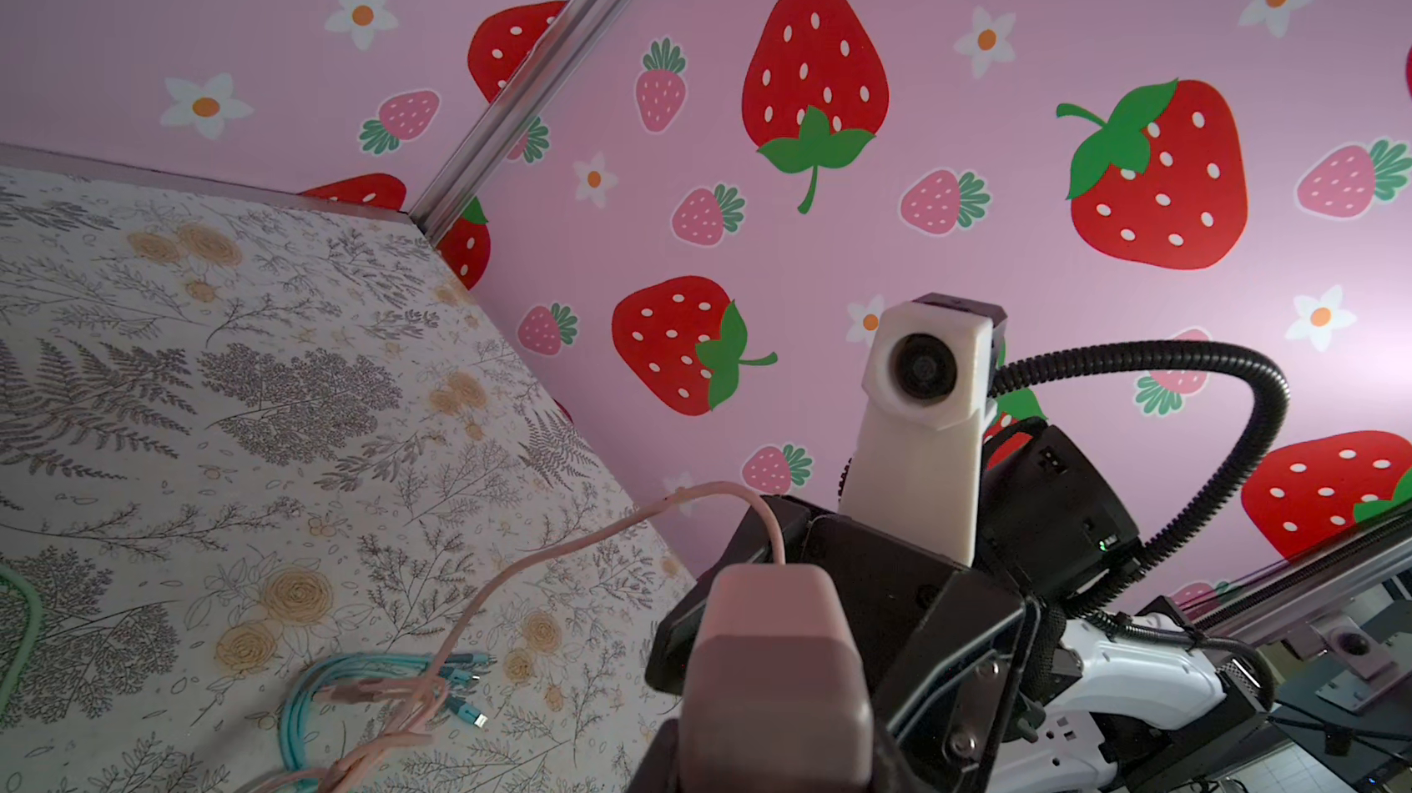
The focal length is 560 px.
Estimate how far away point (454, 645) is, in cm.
38.0
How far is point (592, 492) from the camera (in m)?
0.657
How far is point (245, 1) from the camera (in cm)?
41.7
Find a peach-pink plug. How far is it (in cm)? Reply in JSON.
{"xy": [777, 683], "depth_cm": 7.7}
